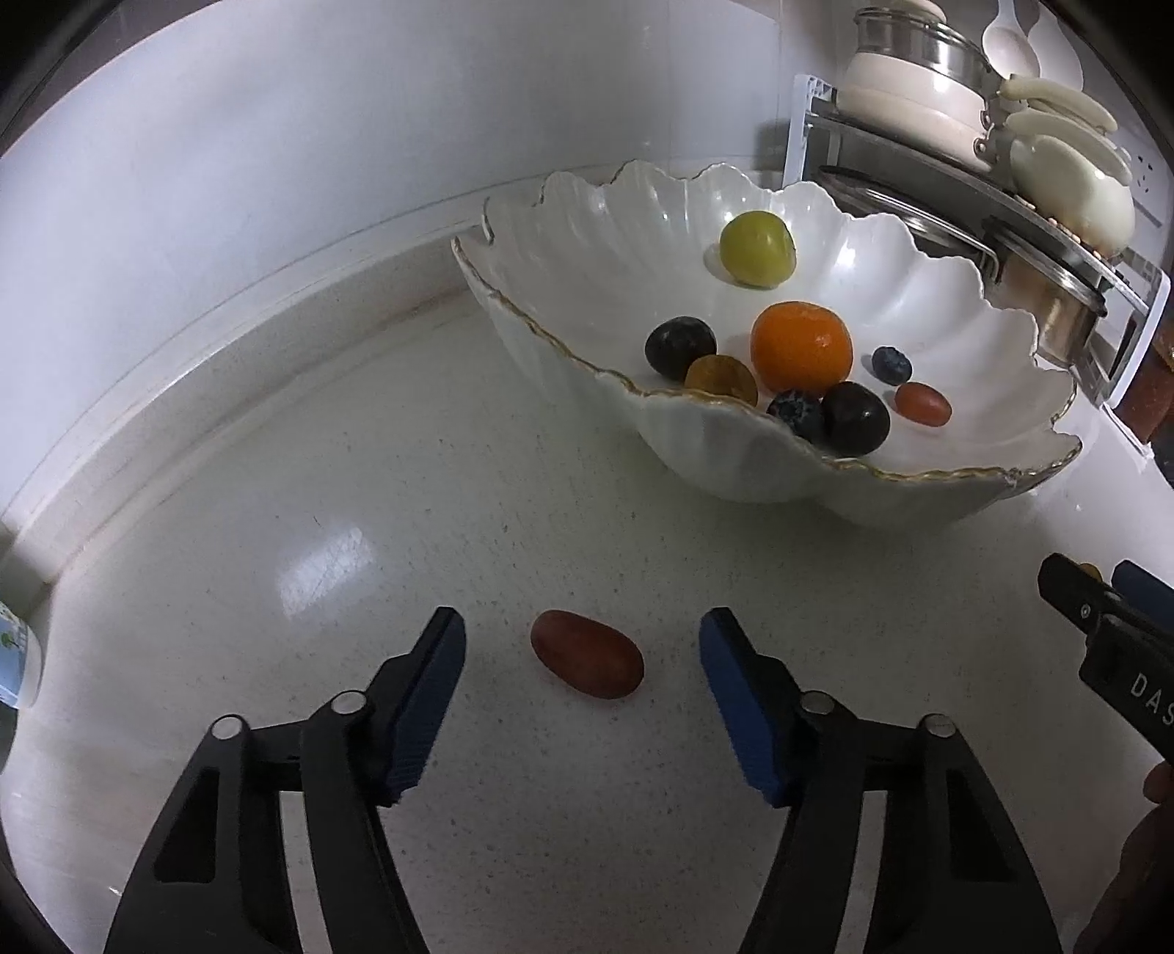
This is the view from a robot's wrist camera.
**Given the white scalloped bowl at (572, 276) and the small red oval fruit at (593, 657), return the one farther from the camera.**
white scalloped bowl

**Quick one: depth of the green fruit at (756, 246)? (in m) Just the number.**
0.214

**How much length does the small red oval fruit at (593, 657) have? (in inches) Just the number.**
1.3

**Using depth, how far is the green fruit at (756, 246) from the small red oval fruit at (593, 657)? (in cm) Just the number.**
23.2

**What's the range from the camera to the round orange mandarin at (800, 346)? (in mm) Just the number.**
151

